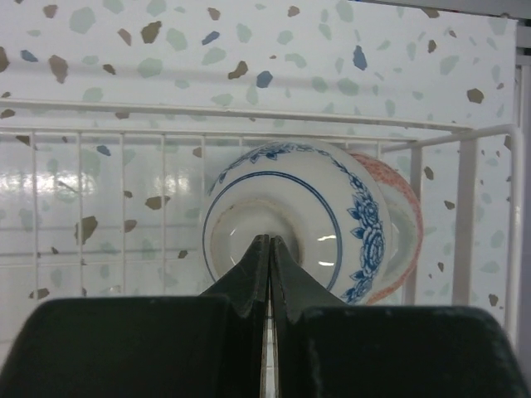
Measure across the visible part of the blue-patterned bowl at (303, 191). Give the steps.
True span ~ 9.2 cm
Edges: (208, 200), (391, 231)
Apparent span = sqrt((391 - 208)**2 + (231 - 200)**2) = 186 px
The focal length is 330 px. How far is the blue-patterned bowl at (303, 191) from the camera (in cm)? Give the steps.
Distance = focal length * true span / apparent span = 330 * 9.2 / 186 = 16.3 cm
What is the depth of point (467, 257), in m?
0.195
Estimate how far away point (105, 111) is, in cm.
25.1
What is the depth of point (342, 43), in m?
0.286
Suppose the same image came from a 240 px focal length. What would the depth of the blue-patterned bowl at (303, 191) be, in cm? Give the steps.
Distance = focal length * true span / apparent span = 240 * 9.2 / 186 = 11.9 cm
